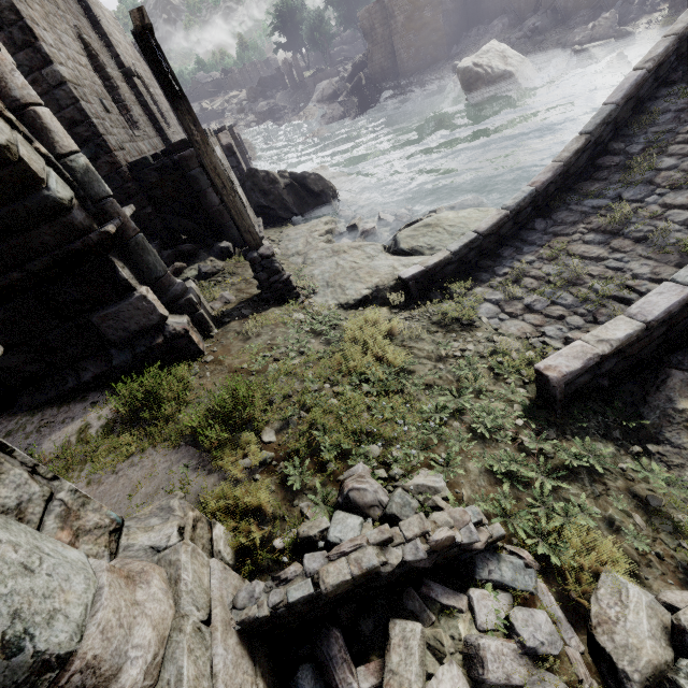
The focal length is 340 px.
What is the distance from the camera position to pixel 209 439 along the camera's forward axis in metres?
4.35

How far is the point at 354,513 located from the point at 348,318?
429 centimetres

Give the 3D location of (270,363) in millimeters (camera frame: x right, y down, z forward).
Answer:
(-1219, 329, 5695)

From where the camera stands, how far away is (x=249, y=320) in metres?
6.46

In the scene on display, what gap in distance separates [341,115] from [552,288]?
42769 millimetres

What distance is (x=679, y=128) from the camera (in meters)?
6.32

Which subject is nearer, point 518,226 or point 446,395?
point 446,395

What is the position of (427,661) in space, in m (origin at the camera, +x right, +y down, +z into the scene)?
(0.60, 2.27, 2.46)

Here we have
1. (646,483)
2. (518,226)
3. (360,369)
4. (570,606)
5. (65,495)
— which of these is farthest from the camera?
(518,226)

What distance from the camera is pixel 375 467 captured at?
3.81m

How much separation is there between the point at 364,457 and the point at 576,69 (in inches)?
1057

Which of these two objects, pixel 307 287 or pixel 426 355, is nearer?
pixel 426 355

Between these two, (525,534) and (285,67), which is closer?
(525,534)

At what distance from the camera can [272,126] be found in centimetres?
4709

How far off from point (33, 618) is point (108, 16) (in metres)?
26.4

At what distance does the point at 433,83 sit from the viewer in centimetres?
3189

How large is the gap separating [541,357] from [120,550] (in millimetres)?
5567

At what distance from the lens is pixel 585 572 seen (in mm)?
2893

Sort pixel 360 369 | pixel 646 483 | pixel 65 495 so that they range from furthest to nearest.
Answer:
pixel 360 369, pixel 646 483, pixel 65 495

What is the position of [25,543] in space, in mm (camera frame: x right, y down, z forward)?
(-1428, 893, 1541)

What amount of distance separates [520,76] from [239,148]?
1943 centimetres

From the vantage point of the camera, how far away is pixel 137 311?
5477 mm

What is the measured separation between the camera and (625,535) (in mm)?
3297
